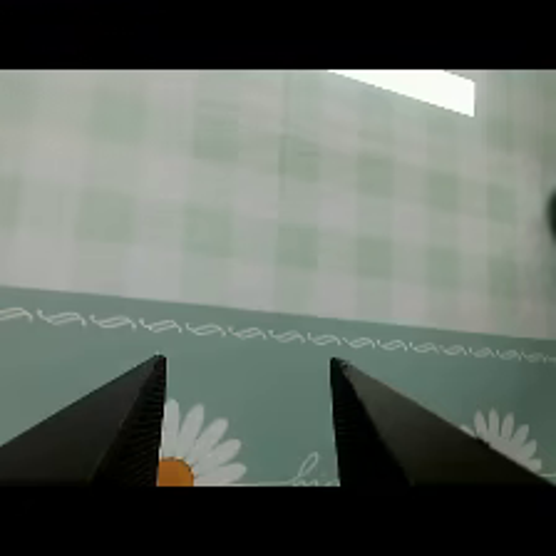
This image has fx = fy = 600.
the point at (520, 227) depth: 60.3cm
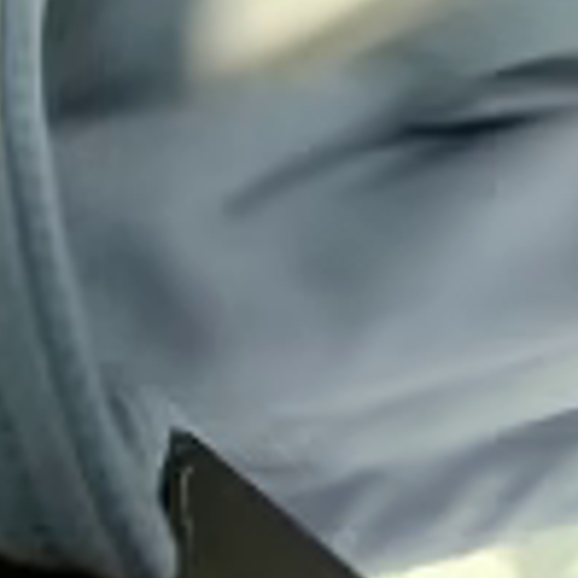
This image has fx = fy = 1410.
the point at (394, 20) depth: 25.9cm
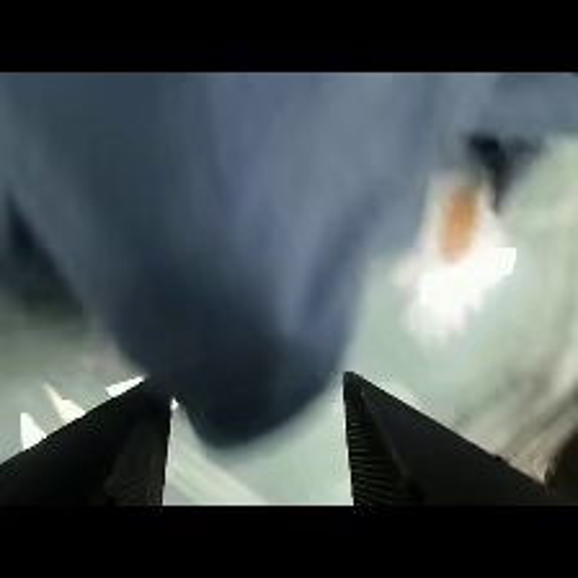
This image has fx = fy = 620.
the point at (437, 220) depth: 30.0cm
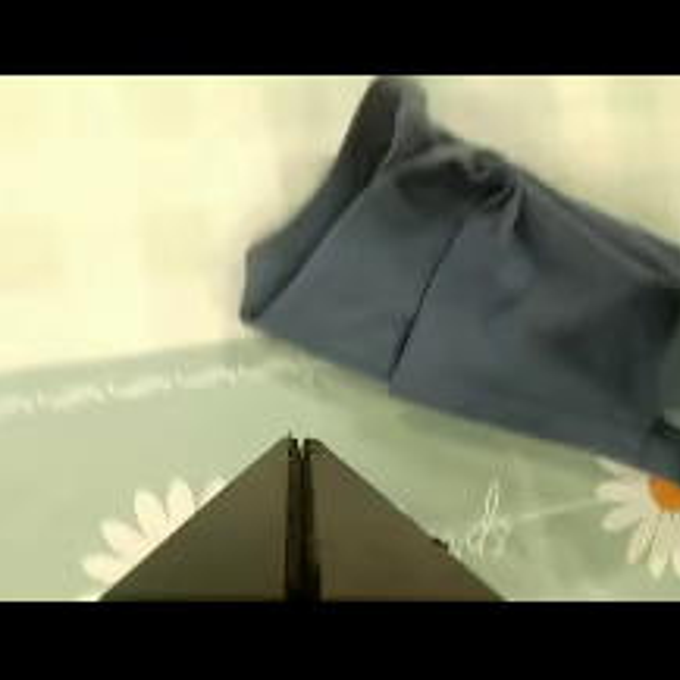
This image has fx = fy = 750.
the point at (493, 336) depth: 44.0cm
